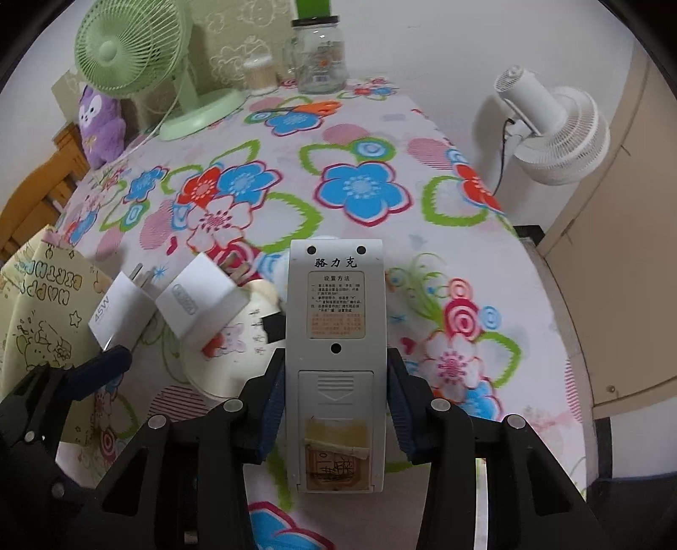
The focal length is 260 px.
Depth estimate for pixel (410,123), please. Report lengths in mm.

270 millimeters

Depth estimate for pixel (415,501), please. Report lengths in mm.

102 millimeters

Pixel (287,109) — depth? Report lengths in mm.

309 millimeters

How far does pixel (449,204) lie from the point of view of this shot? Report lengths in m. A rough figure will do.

0.20 meters

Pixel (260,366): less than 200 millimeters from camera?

yes

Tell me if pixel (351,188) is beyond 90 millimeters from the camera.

yes

